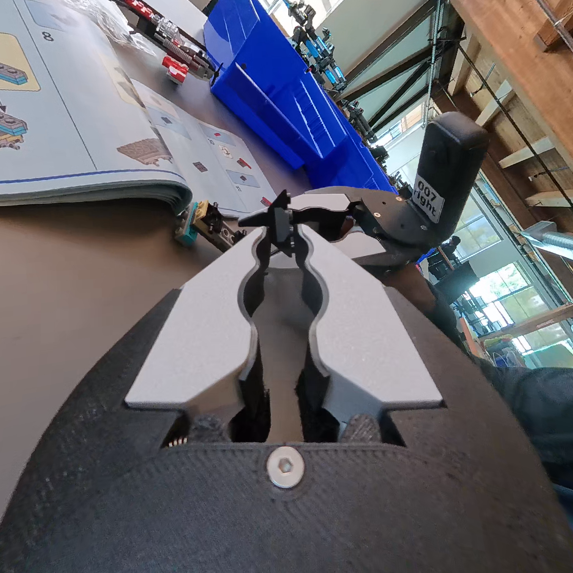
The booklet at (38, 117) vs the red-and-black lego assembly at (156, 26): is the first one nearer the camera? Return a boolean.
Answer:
true
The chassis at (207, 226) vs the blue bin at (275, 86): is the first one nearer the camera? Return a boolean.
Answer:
true
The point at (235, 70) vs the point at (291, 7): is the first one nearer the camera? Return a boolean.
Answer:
true
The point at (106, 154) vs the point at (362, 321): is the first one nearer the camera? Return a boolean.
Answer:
false
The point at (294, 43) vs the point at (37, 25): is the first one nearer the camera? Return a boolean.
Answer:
false
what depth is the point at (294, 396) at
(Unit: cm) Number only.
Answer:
22.3
